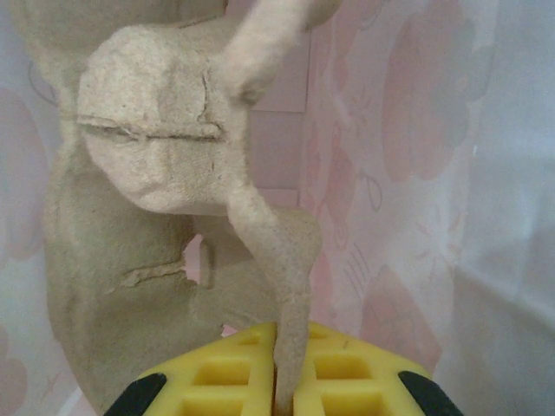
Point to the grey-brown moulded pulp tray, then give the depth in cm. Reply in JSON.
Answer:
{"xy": [164, 199], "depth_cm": 7.4}

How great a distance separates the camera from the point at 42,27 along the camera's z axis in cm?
9.0

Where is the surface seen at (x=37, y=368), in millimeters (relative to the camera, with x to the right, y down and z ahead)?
(-213, 142, 297)

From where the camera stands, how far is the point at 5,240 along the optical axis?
281mm

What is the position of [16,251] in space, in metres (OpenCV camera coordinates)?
(-0.222, 0.037, 0.283)

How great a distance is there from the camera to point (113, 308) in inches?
4.61

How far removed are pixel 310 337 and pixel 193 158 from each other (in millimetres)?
49

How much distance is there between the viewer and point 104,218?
0.359 ft

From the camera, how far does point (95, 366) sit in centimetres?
11.6

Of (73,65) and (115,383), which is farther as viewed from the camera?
(115,383)

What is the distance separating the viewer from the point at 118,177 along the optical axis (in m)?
0.074

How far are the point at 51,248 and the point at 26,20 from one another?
65 millimetres

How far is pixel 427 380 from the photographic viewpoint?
6.0 cm

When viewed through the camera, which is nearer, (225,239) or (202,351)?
(202,351)

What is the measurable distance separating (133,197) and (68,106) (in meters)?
0.036

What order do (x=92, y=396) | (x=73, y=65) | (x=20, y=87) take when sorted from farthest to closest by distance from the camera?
1. (x=20, y=87)
2. (x=92, y=396)
3. (x=73, y=65)

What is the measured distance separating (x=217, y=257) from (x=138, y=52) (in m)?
0.076

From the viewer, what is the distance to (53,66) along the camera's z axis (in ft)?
0.293
